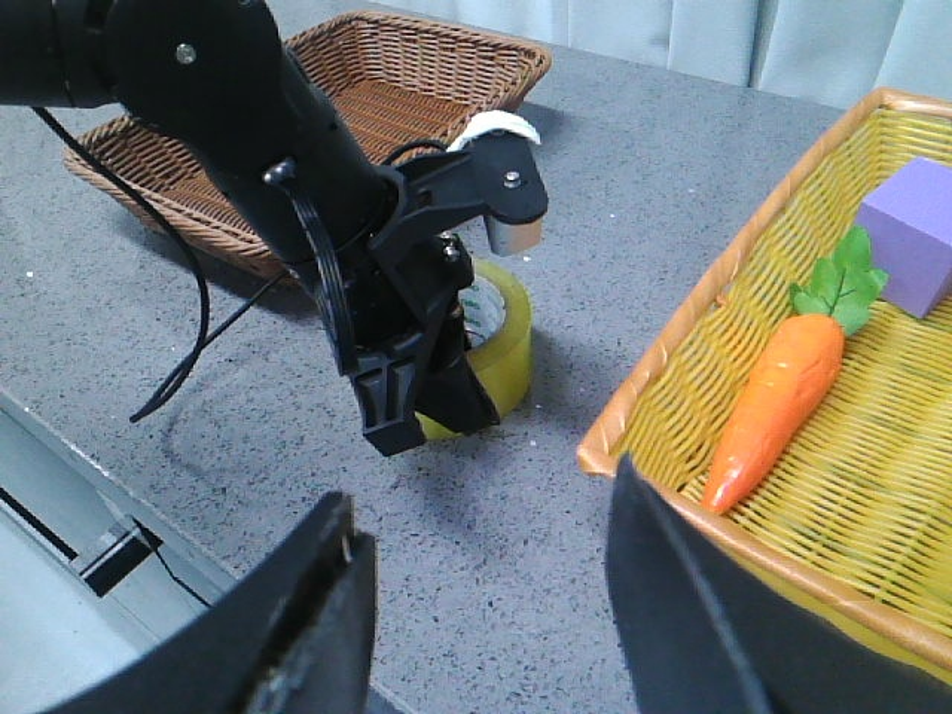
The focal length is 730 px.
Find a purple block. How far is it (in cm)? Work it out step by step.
Pixel: (903, 216)
Edges: (903, 167), (903, 308)
Size in pixels = 308 - 167 = 141 px
True size: about 8.4 cm
Distance = focal length * true size / size in pixels = 730 * 8.4 / 141 = 43.5 cm
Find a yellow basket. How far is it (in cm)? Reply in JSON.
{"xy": [844, 528], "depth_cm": 35.0}
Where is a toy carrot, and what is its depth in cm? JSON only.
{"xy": [795, 372], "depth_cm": 37.9}
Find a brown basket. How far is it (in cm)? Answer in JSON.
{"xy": [405, 78], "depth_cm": 71.4}
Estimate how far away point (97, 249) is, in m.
0.56
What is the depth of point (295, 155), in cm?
26.3
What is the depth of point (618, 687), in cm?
31.0
